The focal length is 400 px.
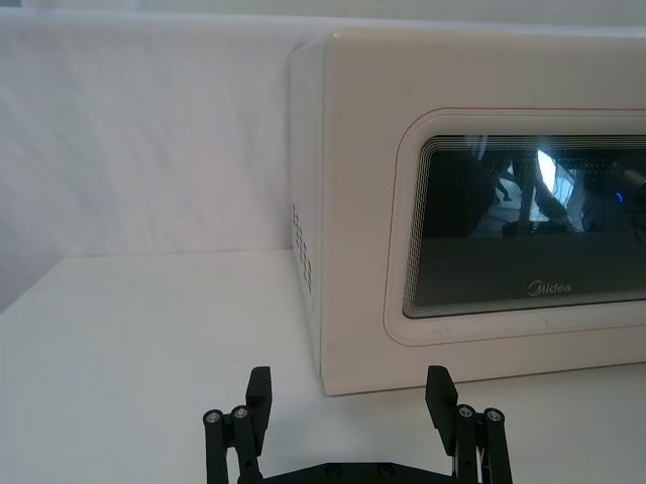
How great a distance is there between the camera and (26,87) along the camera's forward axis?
0.450 metres

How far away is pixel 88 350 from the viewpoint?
35.8 centimetres

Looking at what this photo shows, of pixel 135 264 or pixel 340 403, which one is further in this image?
pixel 135 264

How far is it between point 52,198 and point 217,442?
484 mm

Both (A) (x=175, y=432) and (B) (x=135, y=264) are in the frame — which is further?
(B) (x=135, y=264)

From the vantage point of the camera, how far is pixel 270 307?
43.6cm

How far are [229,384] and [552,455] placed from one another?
240 millimetres

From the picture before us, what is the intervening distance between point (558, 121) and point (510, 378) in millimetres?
205

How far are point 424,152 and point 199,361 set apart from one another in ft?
0.854

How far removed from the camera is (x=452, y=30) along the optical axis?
206 mm

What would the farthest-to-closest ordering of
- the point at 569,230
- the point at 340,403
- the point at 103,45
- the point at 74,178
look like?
the point at 74,178
the point at 103,45
the point at 340,403
the point at 569,230

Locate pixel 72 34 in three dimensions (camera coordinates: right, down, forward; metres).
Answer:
(-0.279, -0.228, 0.435)

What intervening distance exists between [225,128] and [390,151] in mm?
329

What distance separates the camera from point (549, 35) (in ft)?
0.703

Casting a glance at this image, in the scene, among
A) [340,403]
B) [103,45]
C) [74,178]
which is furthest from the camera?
[74,178]

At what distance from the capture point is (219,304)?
1.441ft

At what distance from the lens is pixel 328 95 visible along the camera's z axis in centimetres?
21.1

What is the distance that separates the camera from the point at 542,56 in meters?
0.215

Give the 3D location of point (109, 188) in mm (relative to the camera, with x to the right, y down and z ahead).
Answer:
(-277, -69, 507)

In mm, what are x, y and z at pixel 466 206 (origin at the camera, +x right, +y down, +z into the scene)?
(89, -23, 255)

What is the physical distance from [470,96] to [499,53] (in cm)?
2.5

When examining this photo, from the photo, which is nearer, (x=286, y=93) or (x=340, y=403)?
(x=340, y=403)

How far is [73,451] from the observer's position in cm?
26.8
